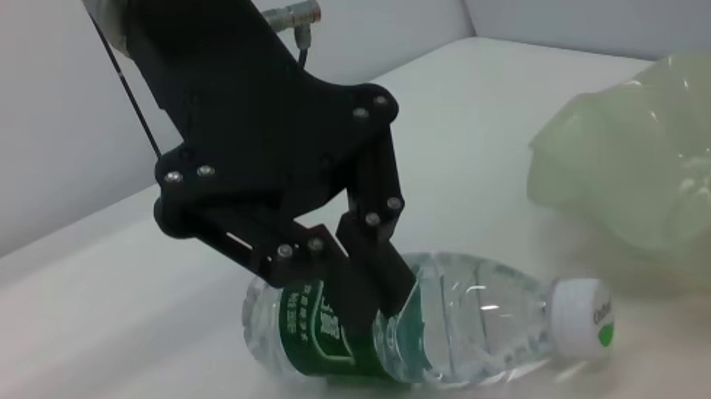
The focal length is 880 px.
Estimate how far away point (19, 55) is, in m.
0.802
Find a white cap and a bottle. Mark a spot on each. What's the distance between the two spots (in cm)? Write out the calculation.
White cap: at (581, 317), depth ≈ 35.8 cm
Bottle: at (475, 321), depth ≈ 38.3 cm
Difference in the image plane ≈ 4.0 cm
Depth difference = 38.3 - 35.8 = 2.5 cm
Straight-line distance = sqrt(difference in the image plane^2 + depth difference^2) = sqrt(4.0^2 + 2.5^2) = 4.7 cm
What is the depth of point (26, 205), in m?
0.830
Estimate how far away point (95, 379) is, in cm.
53.2
